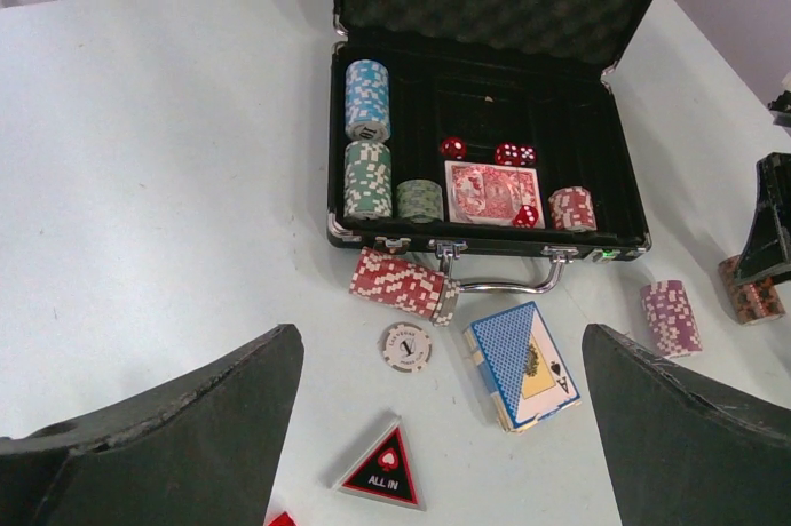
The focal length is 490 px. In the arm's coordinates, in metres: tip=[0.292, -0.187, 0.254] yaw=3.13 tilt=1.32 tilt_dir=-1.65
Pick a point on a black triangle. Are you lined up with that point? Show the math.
Black triangle: pixel (382, 480)
Where the gripper would land if it went straight down: (361, 432)
Gap right in the picture ≈ 0.016 m
Gap up in the picture ≈ -0.034 m
Picture right, in the arm's axes = (cos(yaw), sin(yaw)) = (cos(3.13), sin(3.13)) = (-1.000, 0.012)
Picture up, in the arm's axes = (-sin(yaw), cos(yaw)) = (-0.012, -1.000)
Move = gap right × picture right + gap up × picture up = 0.016 × (-1.000, 0.012) + (-0.034) × (-0.012, -1.000) = (-0.016, 0.034) m
Goal = tip + move = (0.292, -0.187) + (-0.016, 0.034) = (0.276, -0.153) m
Distance to move = √((-0.016)² + 0.034²) = 0.038 m
Lined up (within 0.02 m)? 0.038 ≥ 0.02, so no
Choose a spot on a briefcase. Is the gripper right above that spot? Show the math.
Briefcase: pixel (497, 68)
Where the gripper would land if it went straight down: (361, 432)
Gap right in the picture ≈ 0.108 m
Gap up in the picture ≈ 0.347 m
Picture right, in the arm's axes = (cos(yaw), sin(yaw)) = (cos(3.13), sin(3.13)) = (-1.000, 0.012)
Picture up, in the arm's axes = (-sin(yaw), cos(yaw)) = (-0.012, -1.000)
Move = gap right × picture right + gap up × picture up = 0.108 × (-1.000, 0.012) + 0.347 × (-0.012, -1.000) = (-0.112, -0.346) m
Goal = tip + move = (0.292, -0.187) + (-0.112, -0.346) = (0.180, -0.533) m
Distance to move = √((-0.112)² + (-0.346)²) = 0.364 m
Lined up (within 0.02 m)? 0.364 ≥ 0.02, so no
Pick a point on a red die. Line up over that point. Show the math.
Red die: pixel (453, 145)
Where the gripper would land if it went straight down: (361, 432)
Gap right in the picture ≈ 0.066 m
Gap up in the picture ≈ 0.252 m
Picture right, in the arm's axes = (cos(yaw), sin(yaw)) = (cos(3.13), sin(3.13)) = (-1.000, 0.012)
Picture up, in the arm's axes = (-sin(yaw), cos(yaw)) = (-0.012, -1.000)
Move = gap right × picture right + gap up × picture up = 0.066 × (-1.000, 0.012) + 0.252 × (-0.012, -1.000) = (-0.069, -0.251) m
Goal = tip + move = (0.292, -0.187) + (-0.069, -0.251) = (0.223, -0.438) m
Distance to move = √((-0.069)² + (-0.251)²) = 0.260 m
Lined up before the move (within 0.02 m)? 0.260 ≥ 0.02, so no
